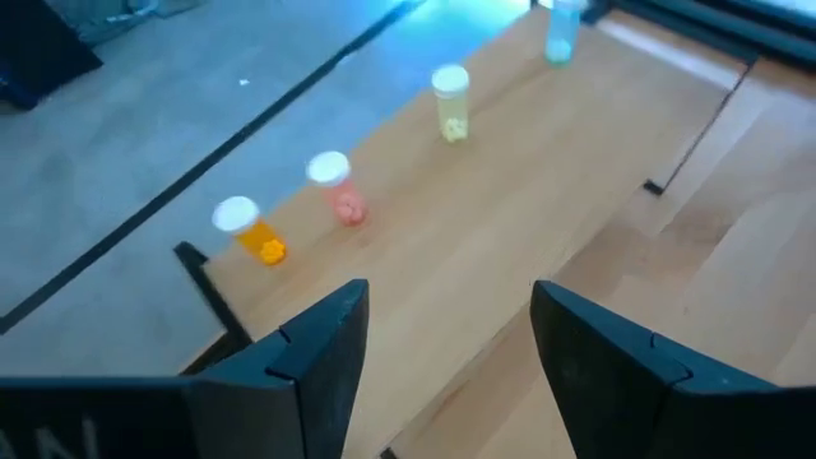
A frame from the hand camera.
Q1. If you stuck a marker halfway between the orange bottle at (236, 216) and the pale yellow bottle at (451, 78), which side of the marker would the orange bottle at (236, 216) be on, right or left?
A1. left

Q2. If the picture were mirrored horizontally, on which side of the pale yellow bottle at (451, 78) would the orange bottle at (236, 216) show up, right or left?
A2. right

